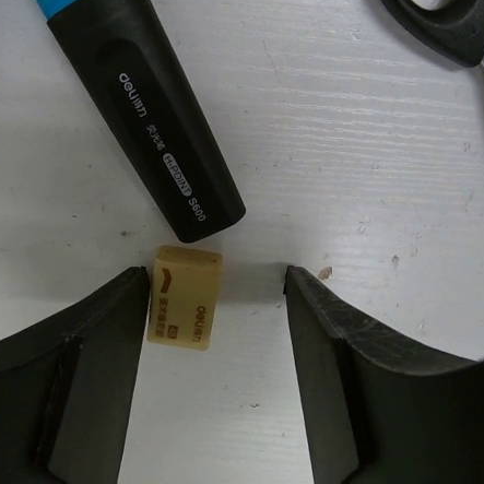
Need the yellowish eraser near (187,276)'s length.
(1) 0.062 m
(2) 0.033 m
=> (2)
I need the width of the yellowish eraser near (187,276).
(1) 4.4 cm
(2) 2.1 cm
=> (2)
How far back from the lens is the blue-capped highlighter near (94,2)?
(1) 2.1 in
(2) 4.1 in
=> (2)
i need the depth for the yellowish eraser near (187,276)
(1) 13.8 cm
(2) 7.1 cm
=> (1)
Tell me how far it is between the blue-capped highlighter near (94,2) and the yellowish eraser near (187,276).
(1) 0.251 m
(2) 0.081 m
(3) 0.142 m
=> (2)
